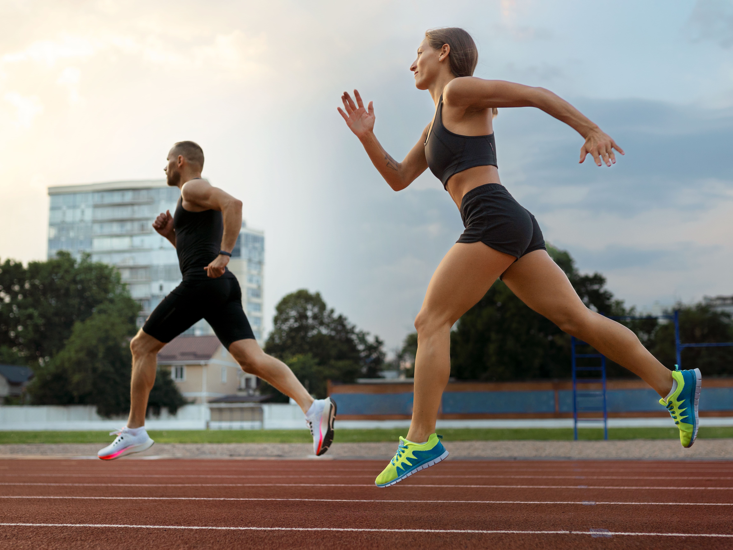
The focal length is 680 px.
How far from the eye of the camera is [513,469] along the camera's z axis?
810 cm

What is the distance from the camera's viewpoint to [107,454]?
4895 millimetres

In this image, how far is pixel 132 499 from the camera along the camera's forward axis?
13.9ft

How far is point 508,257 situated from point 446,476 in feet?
12.6

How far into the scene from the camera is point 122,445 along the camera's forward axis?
4.96m

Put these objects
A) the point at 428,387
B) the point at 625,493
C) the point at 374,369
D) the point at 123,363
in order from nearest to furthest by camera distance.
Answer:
the point at 428,387
the point at 625,493
the point at 123,363
the point at 374,369

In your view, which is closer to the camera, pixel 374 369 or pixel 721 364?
pixel 721 364

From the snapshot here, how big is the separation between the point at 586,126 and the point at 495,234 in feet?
2.03

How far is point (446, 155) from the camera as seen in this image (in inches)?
133

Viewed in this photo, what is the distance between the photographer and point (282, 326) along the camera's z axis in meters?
64.8

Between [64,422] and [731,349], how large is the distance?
158 feet

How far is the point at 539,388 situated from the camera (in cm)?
3725

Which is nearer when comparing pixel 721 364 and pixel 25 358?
pixel 721 364

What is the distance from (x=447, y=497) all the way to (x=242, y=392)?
60615 mm

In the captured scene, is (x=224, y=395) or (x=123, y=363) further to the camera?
(x=224, y=395)

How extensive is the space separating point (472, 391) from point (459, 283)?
35.4 metres

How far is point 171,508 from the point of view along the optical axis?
3748 millimetres

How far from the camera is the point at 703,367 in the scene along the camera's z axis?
49.5m

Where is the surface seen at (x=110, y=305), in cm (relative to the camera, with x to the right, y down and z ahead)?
(-2251, 265, 6010)

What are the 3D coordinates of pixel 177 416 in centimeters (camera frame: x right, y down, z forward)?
(-1322, 991, 4797)

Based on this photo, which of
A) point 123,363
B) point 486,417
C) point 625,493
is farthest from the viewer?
point 123,363

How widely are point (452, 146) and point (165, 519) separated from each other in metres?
2.28

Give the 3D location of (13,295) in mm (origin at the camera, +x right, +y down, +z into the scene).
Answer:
(-31154, 1844, 60352)
